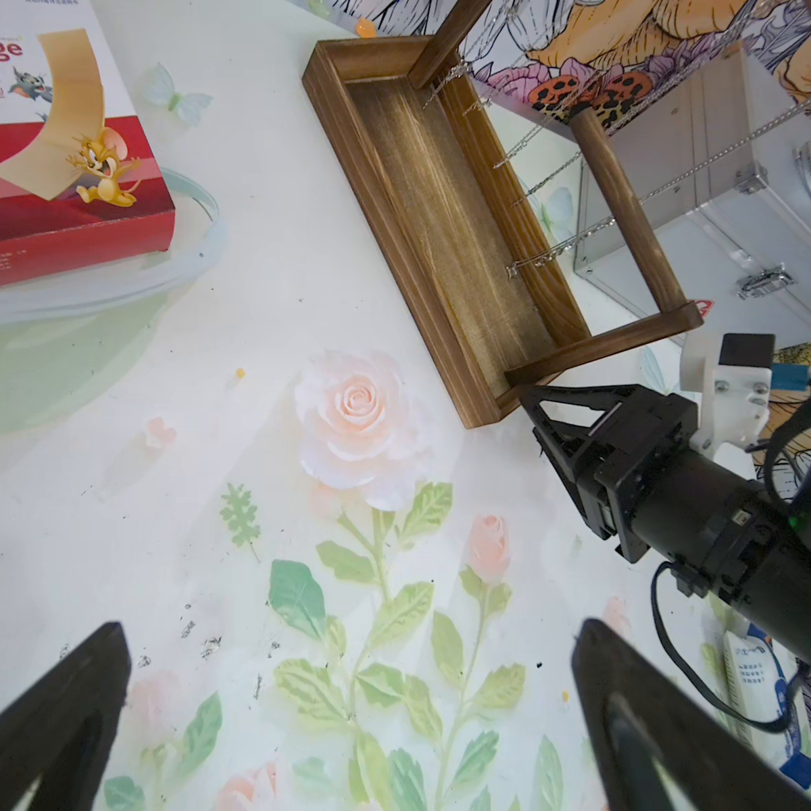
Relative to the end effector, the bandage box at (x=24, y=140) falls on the left.
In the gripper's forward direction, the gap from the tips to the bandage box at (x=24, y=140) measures 19.5 cm.
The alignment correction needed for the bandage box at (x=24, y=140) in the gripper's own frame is 16.7 cm left and 9.1 cm up.
